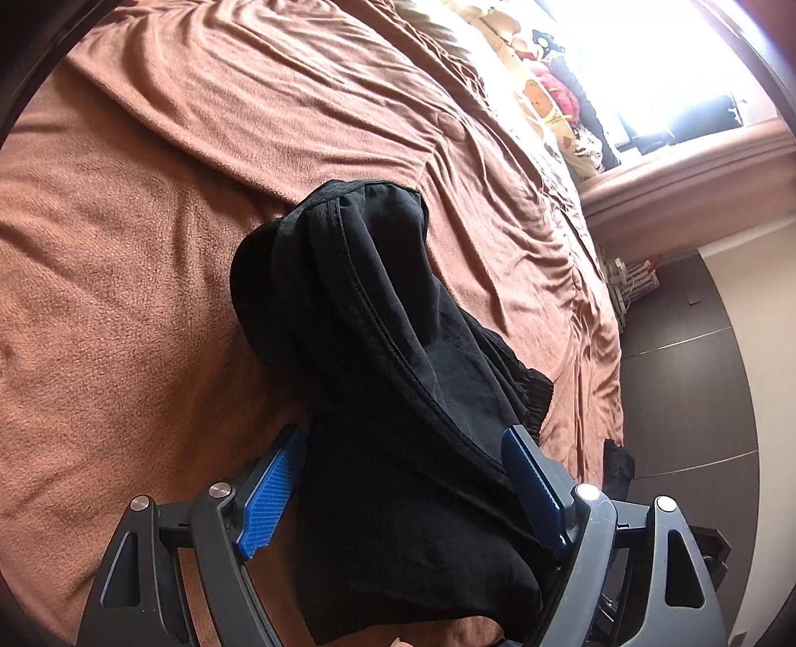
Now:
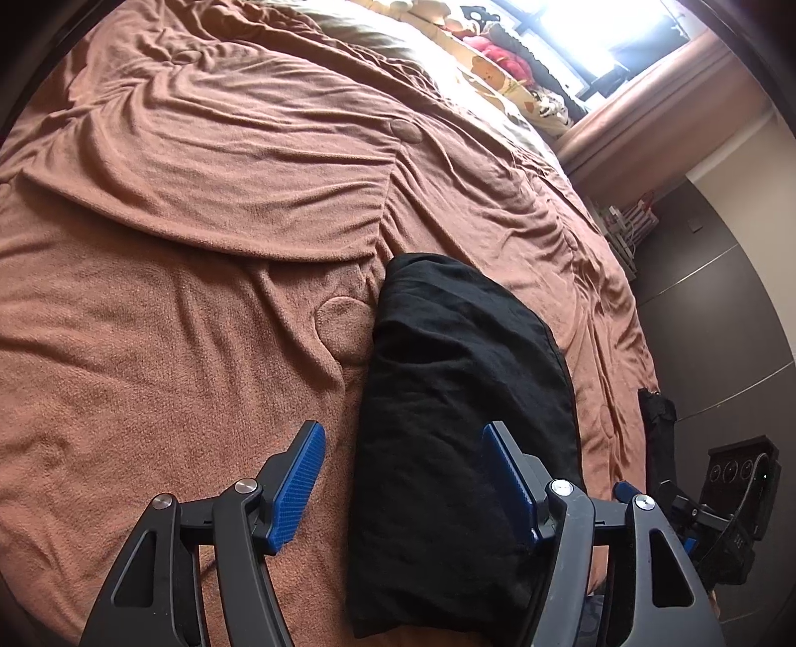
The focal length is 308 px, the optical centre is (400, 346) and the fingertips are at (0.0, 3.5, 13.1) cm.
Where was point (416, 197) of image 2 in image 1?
[446, 192]
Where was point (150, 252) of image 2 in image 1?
[163, 161]
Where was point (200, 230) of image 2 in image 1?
[224, 154]
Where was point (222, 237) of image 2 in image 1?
[245, 167]
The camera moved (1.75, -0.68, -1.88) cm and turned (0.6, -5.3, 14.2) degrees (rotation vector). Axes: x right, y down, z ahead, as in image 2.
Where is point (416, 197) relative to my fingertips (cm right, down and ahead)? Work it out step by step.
In image 1: (446, 192)
Lens distortion: significant, but it mostly cancels in the depth
Without the rotation = (446, 192) rotated by (-0.6, 5.3, -14.2) degrees = (436, 184)
Disparity in x = 436 − 416 = 20 px
Pixels from centre = 436 − 400 = 36 px
Depth = (focal length × move right − pixels from centre × move ahead) / disparity = (308 × 1.75 − 36 × (-1.88)) / 20 = (539 − (-67.68)) / 20 = 606.68 / 20 = 30.3 cm
Right of the camera ≈ 1.7 cm
Down from the camera ≈ -15.9 cm
From the fingertips = (right, down, depth) − fingertips = (1.7, -15.9, 30.3) − (0.0, 3.5, 13.1) = (1.7, -19.4, 17.2) cm
Between the fingers? no
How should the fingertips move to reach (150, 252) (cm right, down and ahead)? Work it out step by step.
In image 1: (163, 161)
Lens distortion: too large to triangulate
Estimated depth ≈ 13.6 cm
Right of the camera ≈ -15.4 cm
Down from the camera ≈ -5.8 cm
From the fingertips = (right, down, depth) − fingertips = (-15.4, -5.8, 13.6) − (0.0, 3.5, 13.1) = (-15.4, -9.3, 0.5) cm
Between the fingers? no
